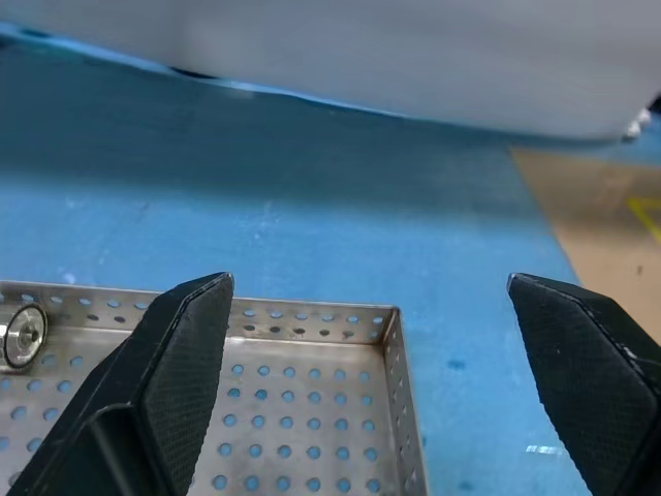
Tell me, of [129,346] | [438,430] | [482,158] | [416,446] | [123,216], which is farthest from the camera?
[482,158]

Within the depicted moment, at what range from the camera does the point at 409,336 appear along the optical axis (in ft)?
0.864

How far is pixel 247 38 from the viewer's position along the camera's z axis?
446 millimetres

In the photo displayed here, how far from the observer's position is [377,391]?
23.1cm

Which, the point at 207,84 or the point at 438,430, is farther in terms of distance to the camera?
the point at 207,84

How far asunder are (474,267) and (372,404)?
149 millimetres

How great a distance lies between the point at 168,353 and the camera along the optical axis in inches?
2.65

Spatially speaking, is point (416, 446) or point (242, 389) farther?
point (242, 389)

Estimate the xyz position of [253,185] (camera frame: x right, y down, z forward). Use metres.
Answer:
(-0.064, -0.059, 0.361)

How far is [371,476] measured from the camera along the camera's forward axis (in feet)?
0.653

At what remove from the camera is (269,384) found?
23.0cm

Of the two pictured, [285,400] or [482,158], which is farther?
[482,158]

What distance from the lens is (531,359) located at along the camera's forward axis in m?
0.092

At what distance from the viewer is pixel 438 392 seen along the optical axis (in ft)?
0.779

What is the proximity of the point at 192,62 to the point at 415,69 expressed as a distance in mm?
257

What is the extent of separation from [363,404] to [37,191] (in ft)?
0.965

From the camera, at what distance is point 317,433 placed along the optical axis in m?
0.214

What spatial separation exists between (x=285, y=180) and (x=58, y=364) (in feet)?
0.737

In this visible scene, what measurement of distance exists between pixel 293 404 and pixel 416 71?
15.25 inches

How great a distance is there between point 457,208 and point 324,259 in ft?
0.485

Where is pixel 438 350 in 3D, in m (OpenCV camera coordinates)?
(0.070, 0.062, 0.257)

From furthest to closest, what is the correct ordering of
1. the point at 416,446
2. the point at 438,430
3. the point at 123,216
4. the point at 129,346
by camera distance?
the point at 123,216 → the point at 438,430 → the point at 416,446 → the point at 129,346

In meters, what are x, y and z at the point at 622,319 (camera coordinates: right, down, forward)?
(0.052, 0.012, 0.072)
